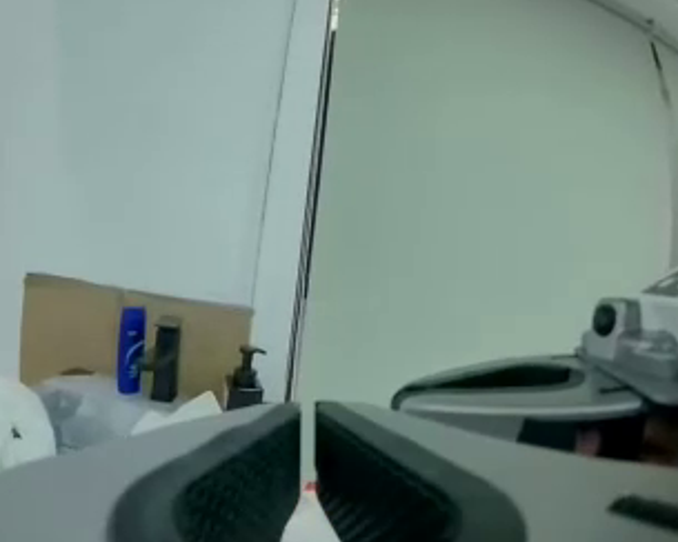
Quick one: depth of point (x=441, y=247) (cm)? Roughly is fine.
100 centimeters
How much further from the lens than point (x=174, y=389) is point (x=510, y=69) (cm)? Roughly is fine.
44 centimeters
Depth comparison between point (x=112, y=232) and point (x=552, y=143): which is farther?
Point (x=552, y=143)
does point (x=583, y=225) sit further than 50 centimeters away from the lens
Yes
Let me check the distance from point (x=459, y=65) to point (x=112, y=232). Answer in cm. Roughly is fine.
120 centimeters
